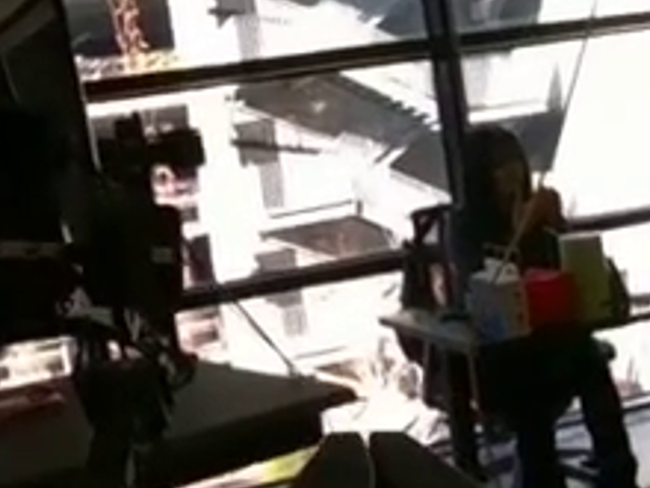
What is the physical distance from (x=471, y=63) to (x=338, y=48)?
0.585 meters

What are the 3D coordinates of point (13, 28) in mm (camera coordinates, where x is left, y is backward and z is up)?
(379, -1162, 260)

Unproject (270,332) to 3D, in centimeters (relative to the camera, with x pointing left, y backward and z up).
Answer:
(21.5, -369.6, -34.6)

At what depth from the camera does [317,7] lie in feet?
12.572

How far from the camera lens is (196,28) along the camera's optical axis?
12.166 feet

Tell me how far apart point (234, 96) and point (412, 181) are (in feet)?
2.616

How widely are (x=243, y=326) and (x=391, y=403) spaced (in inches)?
26.12

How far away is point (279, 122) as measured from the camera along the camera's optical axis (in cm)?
378.2

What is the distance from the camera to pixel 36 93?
1128 mm

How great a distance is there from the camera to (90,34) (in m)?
3.601

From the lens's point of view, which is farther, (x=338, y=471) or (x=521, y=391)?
(x=521, y=391)

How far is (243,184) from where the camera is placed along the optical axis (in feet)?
12.291

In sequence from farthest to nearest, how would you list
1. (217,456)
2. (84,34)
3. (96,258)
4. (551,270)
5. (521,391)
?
(84,34) → (521,391) → (551,270) → (217,456) → (96,258)

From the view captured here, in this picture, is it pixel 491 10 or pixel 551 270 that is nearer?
pixel 551 270

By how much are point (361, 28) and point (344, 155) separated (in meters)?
0.511

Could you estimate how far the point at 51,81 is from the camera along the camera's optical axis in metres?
1.080

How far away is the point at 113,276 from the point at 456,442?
2360 mm

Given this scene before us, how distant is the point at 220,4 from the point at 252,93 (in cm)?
35.8

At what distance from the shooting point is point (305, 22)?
150.40 inches

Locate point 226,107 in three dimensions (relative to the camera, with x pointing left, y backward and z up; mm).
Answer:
(386, -3725, 521)

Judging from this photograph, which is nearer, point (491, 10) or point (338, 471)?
point (338, 471)

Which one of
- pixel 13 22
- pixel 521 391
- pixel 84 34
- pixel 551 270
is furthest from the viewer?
pixel 84 34

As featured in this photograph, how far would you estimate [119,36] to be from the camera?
3632 mm
